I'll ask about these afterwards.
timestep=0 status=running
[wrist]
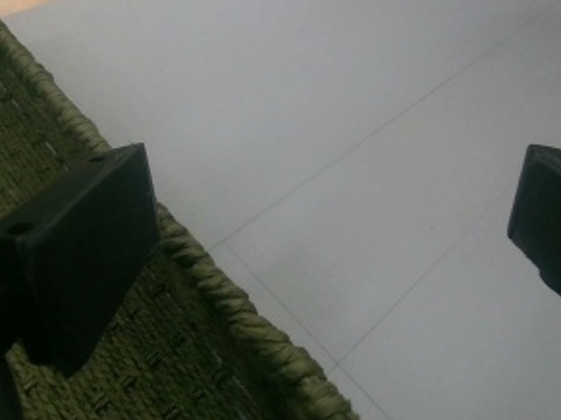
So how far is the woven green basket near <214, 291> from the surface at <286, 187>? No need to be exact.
Roughly 7 in in a straight line.
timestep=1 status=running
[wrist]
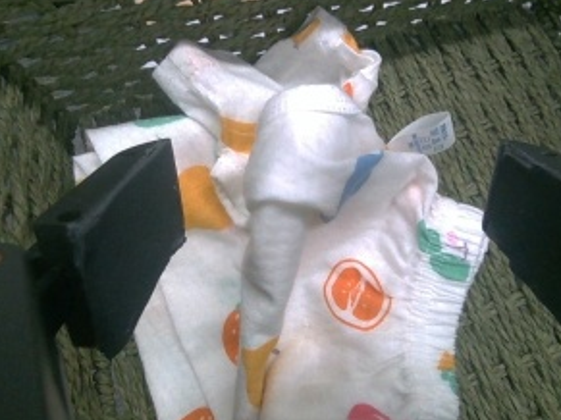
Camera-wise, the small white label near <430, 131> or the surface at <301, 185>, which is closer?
the surface at <301, 185>
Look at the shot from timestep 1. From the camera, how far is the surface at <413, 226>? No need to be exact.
The surface at <413, 226> sits about 6 in away.
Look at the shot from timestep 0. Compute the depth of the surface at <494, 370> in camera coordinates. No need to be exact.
That's 8 in.
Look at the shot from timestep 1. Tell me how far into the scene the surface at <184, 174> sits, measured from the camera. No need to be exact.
7 in from the camera.
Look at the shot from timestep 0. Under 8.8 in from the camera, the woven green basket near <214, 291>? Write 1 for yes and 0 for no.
1
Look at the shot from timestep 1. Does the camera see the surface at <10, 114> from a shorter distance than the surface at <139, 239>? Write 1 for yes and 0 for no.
0
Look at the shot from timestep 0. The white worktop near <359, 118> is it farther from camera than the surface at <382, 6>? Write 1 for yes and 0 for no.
0
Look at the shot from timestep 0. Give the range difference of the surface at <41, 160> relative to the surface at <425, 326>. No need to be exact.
The surface at <41, 160> is farther by 2 in.
